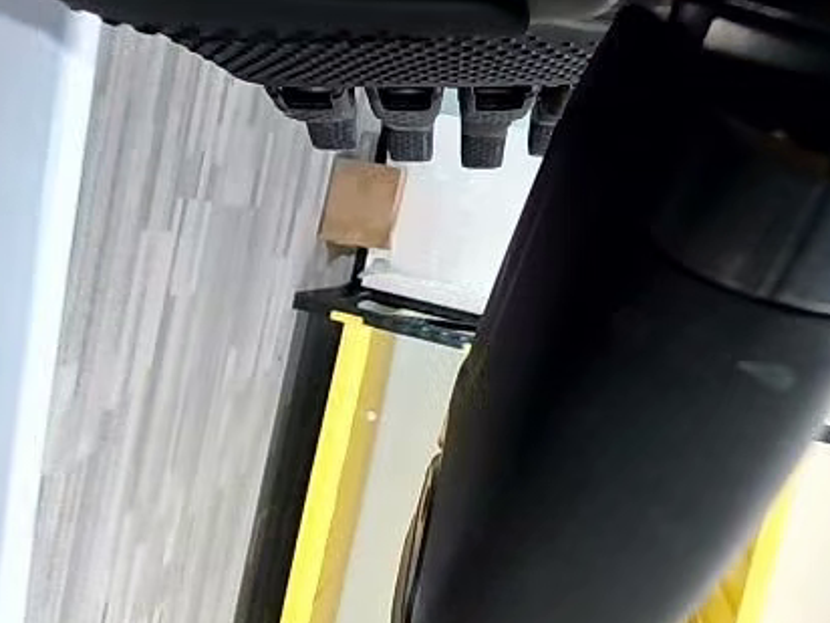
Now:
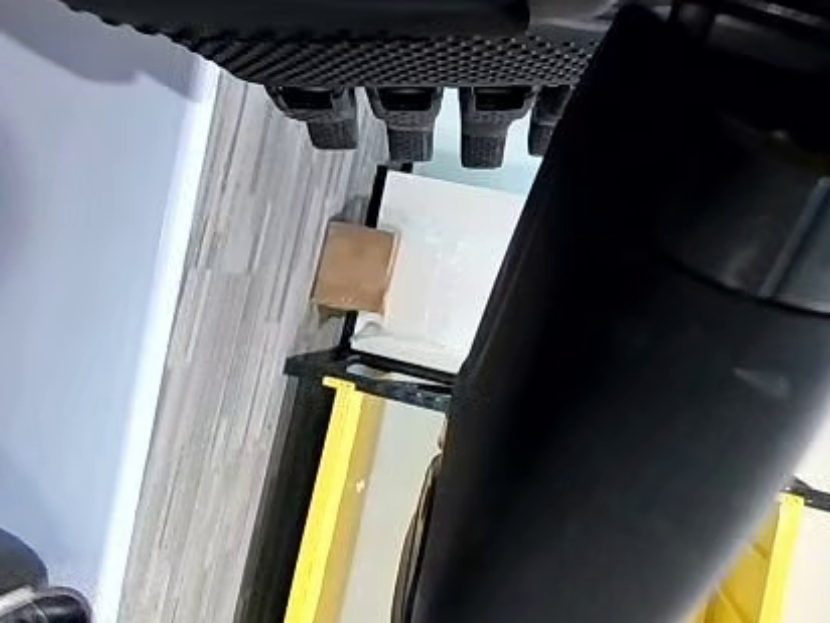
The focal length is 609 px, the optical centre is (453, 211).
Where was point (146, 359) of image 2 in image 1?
[29, 237]
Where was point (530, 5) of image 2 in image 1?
on the gripper
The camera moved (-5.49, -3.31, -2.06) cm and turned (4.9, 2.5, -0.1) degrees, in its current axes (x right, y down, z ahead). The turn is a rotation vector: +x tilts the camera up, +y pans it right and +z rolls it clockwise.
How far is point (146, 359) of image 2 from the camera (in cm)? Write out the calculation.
Same point in image 1: (29, 237)
Lens distortion: small
With the camera's turn undone = (29, 237) rotated by (-4.9, -2.5, 0.1) degrees = (-15, 290)
Parallax in x = -15 - 146 = -161 px
Pixels from centre = -15 - 453 = -468 px
Depth = (focal length × move right - pixels from centre × move ahead) / parallax = (609 × (-5.49) - (-468) × (-2.06)) / (-161) = (-3343.41 - 964.08) / (-161) = -4307.49 / (-161) = 26.8 cm
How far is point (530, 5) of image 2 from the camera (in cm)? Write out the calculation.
Same point in image 1: it moves with the camera, so can't triangulate
Estimated depth ≈ 5.7 cm
